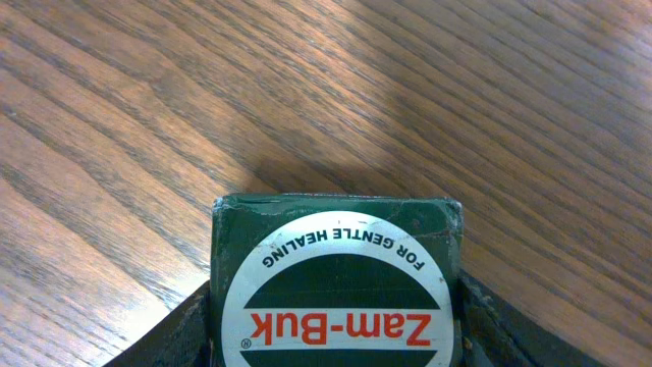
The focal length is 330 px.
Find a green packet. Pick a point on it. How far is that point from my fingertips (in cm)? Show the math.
Where the fingertips would meet: pixel (322, 303), depth ≈ 9.5 cm
Green packet: pixel (336, 264), depth ≈ 7.5 cm
Forward = object depth - fingertip depth = 7.5 - 9.5 = -2.0 cm
Right of the fingertips ≈ 0.3 cm
Down from the fingertips ≈ -1.6 cm
Distance = sqrt(forward^2 + right^2 + down^2) = sqrt((-2.0)^2 + 0.3^2 + (-1.6)^2) = 2.6 cm
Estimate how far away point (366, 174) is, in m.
0.11
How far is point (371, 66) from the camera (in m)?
0.11
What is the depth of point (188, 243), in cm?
10.5
